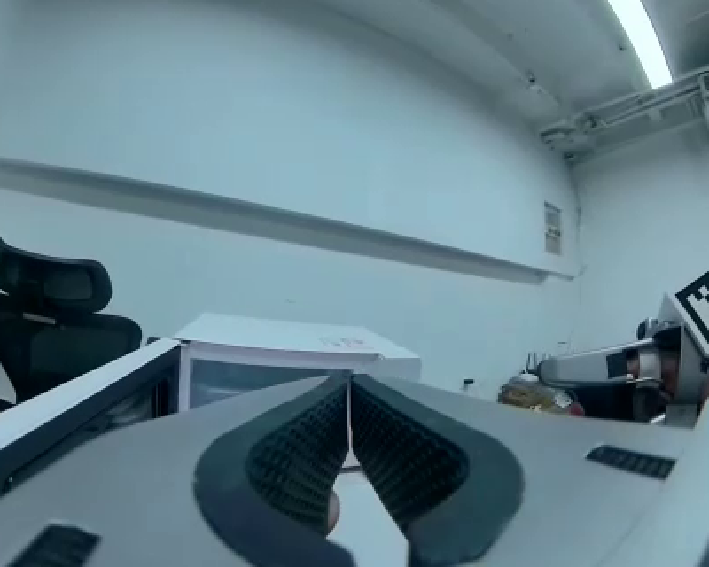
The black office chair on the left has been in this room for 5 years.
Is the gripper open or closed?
The gripper is closed, with its fingertips touching.
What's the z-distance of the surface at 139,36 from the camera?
89 cm
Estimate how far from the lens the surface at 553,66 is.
165 cm
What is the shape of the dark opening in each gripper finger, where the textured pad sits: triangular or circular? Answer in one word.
Triangular
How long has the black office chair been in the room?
5 years
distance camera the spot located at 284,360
43 cm
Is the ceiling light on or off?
It's on
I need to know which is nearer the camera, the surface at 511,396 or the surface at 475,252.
the surface at 475,252
